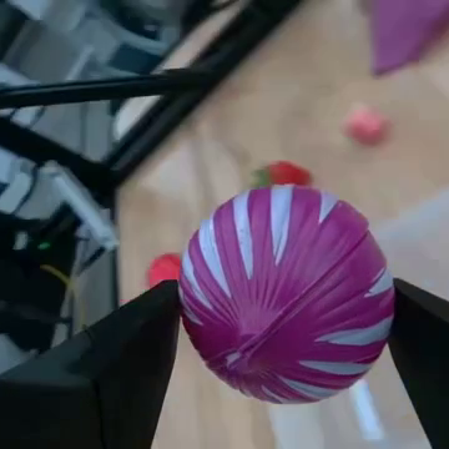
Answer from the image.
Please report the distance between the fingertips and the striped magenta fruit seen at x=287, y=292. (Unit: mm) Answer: about 24 mm
